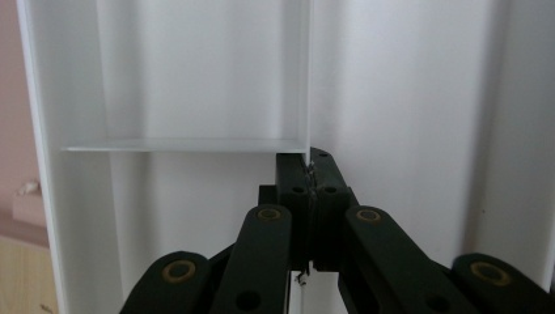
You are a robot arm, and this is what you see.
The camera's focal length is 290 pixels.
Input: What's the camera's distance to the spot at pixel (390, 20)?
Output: That's 0.153 meters.
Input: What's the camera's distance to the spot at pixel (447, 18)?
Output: That's 0.153 meters.
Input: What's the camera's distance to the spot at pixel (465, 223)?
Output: That's 0.168 meters.
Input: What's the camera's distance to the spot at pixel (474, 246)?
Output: That's 0.168 meters.
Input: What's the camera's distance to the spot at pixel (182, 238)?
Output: That's 0.176 meters.
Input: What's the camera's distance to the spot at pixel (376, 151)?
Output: That's 0.164 meters.
